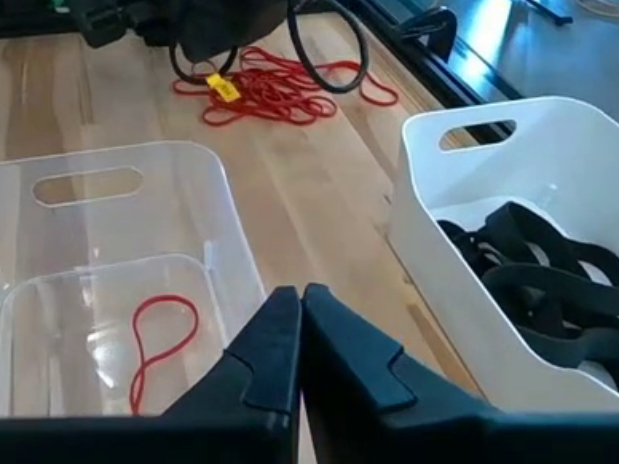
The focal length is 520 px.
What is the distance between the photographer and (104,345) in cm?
27.1

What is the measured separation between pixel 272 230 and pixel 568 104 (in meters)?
0.207

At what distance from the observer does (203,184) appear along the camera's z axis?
0.964 feet

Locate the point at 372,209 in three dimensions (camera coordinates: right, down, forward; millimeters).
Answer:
(44, -16, 375)

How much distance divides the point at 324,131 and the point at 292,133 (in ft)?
0.090

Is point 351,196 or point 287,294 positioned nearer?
point 287,294

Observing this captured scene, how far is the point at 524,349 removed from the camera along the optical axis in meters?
0.240

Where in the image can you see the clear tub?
[80, 276]

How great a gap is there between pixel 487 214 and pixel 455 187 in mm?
32

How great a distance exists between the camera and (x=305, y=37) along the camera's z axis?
1.827 ft

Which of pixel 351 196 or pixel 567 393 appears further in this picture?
pixel 351 196

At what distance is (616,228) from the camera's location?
34.4 centimetres

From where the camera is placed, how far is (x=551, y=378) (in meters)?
0.228

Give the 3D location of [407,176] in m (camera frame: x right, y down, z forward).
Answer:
(0.055, -0.032, 0.302)

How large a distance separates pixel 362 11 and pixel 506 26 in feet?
8.657

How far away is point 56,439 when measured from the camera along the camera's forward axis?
0.106ft

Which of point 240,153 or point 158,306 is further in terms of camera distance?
point 240,153

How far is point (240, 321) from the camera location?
287 millimetres
